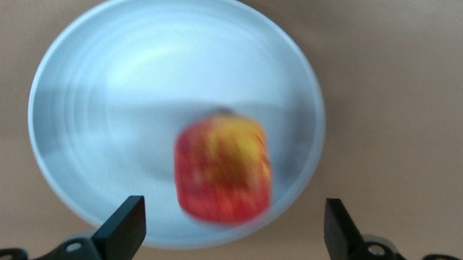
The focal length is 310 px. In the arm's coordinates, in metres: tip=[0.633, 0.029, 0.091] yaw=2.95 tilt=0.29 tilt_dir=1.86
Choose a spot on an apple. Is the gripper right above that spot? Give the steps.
Apple: at (223, 171)
Spot straight below the gripper: (228, 158)
Error right in the image ≈ -0.005 m
Error up in the image ≈ -0.008 m
Image right, in the arm's axes = (cos(yaw), sin(yaw)) = (cos(2.95), sin(2.95)) = (-0.982, 0.190)
Image up, in the arm's axes = (-sin(yaw), cos(yaw)) = (-0.190, -0.982)
Move = error right × image right + error up × image up = -0.005 × (-0.982, 0.190) + (-0.008) × (-0.190, -0.982) = (0.006, 0.007) m
Target = tip + move = (0.633, 0.029) + (0.006, 0.007) = (0.639, 0.036) m
Distance to move = √(0.006² + 0.007²) = 0.009 m
Lined up (within 0.02 m)? 0.009 < 0.02, so yes
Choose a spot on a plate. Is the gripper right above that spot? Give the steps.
Plate: at (156, 59)
Spot straight below the gripper: (228, 158)
Error right in the image ≈ -0.047 m
Error up in the image ≈ 0.069 m
Image right, in the arm's axes = (cos(yaw), sin(yaw)) = (cos(2.95), sin(2.95)) = (-0.982, 0.190)
Image up, in the arm's axes = (-sin(yaw), cos(yaw)) = (-0.190, -0.982)
Move = error right × image right + error up × image up = -0.047 × (-0.982, 0.190) + 0.069 × (-0.190, -0.982) = (0.033, -0.077) m
Target = tip + move = (0.633, 0.029) + (0.033, -0.077) = (0.666, -0.048) m
Distance to move = √(0.033² + (-0.077)²) = 0.084 m
Lined up (within 0.02 m)? 0.084 ≥ 0.02, so no
